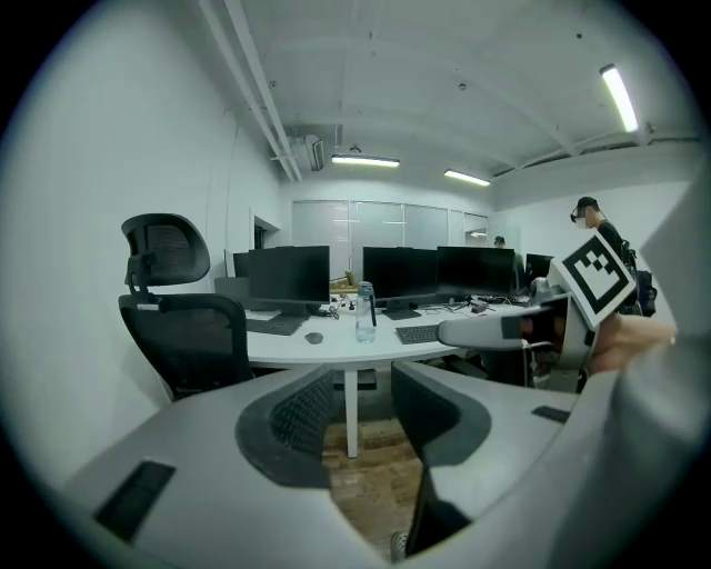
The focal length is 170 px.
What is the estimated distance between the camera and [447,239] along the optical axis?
3671 mm

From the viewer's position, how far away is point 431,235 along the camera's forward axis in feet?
11.817

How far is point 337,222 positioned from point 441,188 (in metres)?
2.619

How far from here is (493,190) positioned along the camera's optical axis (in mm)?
3626

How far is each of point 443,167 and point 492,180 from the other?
57.68 inches

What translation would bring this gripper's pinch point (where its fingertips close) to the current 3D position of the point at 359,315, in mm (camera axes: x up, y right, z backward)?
(-80, -8, -584)

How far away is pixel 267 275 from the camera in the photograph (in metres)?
0.940

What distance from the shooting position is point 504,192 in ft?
10.844

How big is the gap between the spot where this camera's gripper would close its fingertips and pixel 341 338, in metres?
0.681

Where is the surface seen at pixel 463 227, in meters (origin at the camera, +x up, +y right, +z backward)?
(1.405, 2.612, -3.698)

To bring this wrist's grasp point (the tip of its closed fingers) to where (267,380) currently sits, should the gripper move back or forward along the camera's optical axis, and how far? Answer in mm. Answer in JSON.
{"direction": "back", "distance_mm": 35}

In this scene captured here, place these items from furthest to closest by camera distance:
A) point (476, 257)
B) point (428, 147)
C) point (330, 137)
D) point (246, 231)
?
point (428, 147) > point (330, 137) > point (246, 231) > point (476, 257)

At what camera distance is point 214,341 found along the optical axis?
1.263ft

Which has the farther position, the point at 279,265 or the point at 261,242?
the point at 261,242

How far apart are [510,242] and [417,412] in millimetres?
5050

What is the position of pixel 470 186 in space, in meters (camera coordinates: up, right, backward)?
(2.521, 2.874, -3.524)

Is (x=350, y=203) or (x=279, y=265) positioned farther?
(x=350, y=203)

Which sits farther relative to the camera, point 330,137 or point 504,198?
point 504,198

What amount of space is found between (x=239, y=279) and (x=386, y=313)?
1.062 metres

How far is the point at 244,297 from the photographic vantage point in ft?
3.533

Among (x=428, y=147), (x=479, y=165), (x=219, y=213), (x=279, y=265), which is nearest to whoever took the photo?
(x=279, y=265)

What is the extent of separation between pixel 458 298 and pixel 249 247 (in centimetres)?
245.2

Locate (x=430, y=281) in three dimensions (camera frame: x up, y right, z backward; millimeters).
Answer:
(10, 487, -1099)

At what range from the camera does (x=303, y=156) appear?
8.387 feet

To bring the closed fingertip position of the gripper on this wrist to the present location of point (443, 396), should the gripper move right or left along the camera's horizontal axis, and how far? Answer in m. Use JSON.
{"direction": "right", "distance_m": 0.030}

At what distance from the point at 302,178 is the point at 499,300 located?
3.874 meters

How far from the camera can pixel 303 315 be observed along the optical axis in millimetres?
1011
